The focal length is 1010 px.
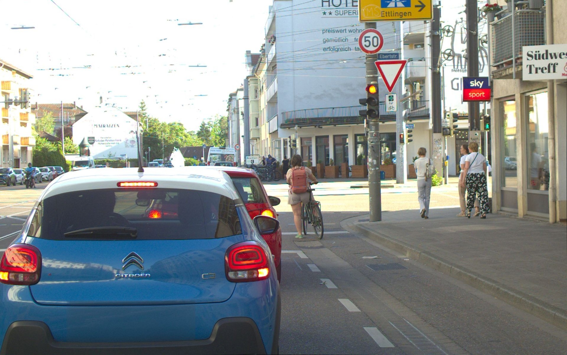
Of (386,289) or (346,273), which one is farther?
(346,273)

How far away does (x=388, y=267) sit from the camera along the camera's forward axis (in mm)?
14671

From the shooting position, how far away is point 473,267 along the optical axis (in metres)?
13.0

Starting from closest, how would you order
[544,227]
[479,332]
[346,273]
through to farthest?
[479,332]
[346,273]
[544,227]

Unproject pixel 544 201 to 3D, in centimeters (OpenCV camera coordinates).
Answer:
(531, 55, 2043)

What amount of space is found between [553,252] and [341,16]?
200 feet

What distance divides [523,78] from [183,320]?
1480 centimetres

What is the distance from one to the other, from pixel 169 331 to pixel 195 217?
2.26ft

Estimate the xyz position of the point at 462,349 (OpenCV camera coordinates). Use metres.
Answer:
(1.50, 1.44, 8.40)

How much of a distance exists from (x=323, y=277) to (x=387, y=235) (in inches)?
215

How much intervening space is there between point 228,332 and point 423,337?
3.85 m

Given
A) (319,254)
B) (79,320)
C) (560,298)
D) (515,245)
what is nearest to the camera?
(79,320)

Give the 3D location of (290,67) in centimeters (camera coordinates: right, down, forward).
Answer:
(64, -776, 7403)

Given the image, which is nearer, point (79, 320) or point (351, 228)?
point (79, 320)

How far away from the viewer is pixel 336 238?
20162mm

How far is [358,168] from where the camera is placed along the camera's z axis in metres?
70.5

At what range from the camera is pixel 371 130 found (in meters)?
69.9

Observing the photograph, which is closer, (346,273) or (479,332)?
(479,332)

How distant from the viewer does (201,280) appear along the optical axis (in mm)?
5626

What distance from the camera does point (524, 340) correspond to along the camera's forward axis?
28.0 ft

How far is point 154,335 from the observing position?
5554 millimetres

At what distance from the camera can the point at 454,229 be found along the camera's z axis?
63.0 ft

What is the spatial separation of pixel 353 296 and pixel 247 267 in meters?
6.17
